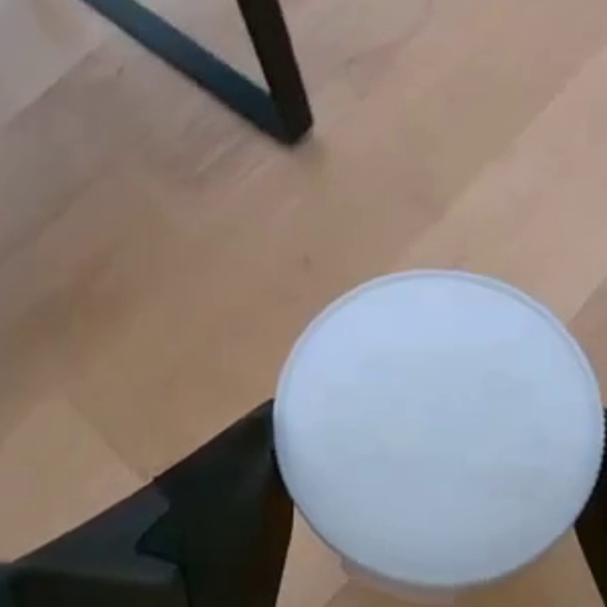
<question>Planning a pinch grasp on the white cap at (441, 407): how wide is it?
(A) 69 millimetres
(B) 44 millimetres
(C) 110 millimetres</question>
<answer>(B) 44 millimetres</answer>
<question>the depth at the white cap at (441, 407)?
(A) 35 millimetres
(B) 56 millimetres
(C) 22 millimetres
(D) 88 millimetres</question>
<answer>(D) 88 millimetres</answer>
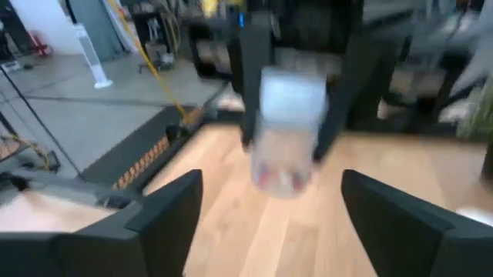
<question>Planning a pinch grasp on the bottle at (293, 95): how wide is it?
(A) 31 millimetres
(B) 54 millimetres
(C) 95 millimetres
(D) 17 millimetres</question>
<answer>(A) 31 millimetres</answer>
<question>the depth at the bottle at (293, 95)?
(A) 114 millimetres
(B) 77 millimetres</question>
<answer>(A) 114 millimetres</answer>
